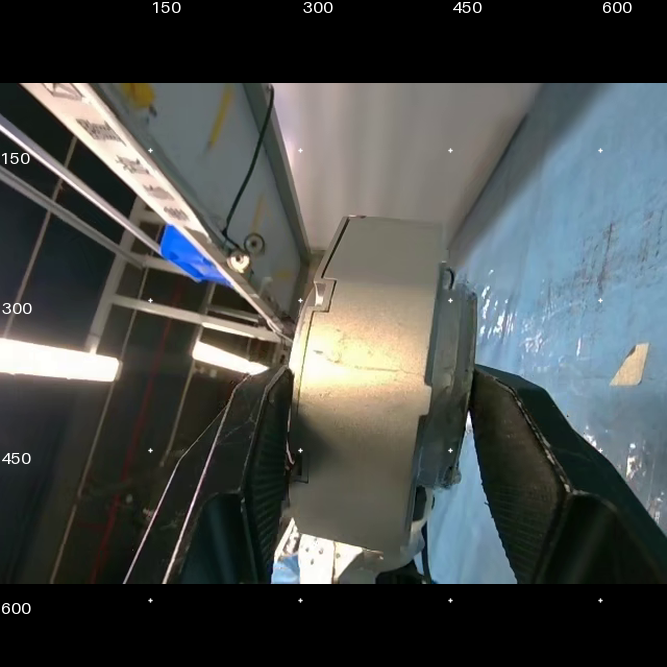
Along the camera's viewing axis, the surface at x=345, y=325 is 92 mm out.
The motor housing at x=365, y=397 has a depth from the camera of 85 mm.
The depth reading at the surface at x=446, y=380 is 88 mm.
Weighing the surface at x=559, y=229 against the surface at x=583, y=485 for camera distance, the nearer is the surface at x=583, y=485.
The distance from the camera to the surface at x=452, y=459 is 92 mm.
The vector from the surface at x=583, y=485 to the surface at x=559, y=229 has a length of 430 mm.
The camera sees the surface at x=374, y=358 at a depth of 87 mm.
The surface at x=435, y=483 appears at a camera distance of 93 mm.
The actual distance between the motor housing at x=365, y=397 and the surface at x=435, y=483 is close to 28 mm.
